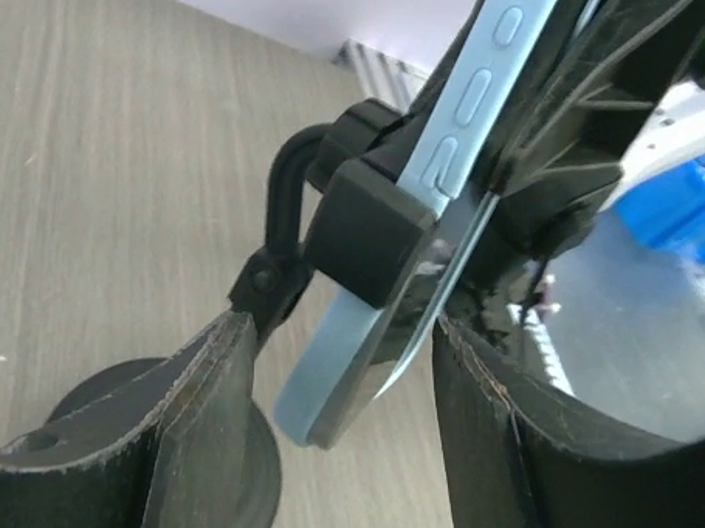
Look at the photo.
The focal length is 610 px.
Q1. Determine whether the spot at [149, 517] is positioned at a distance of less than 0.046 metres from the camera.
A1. no

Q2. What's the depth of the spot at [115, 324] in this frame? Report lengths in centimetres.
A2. Roughly 32.4 centimetres.

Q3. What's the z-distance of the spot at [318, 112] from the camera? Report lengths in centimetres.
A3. It's 55.9 centimetres away.

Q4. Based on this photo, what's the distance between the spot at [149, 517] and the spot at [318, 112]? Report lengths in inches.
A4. Roughly 20.3 inches in a straight line.

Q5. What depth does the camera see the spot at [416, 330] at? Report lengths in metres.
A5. Approximately 0.165 metres.

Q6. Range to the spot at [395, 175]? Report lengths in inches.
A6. The camera is 5.0 inches from the spot at [395, 175].

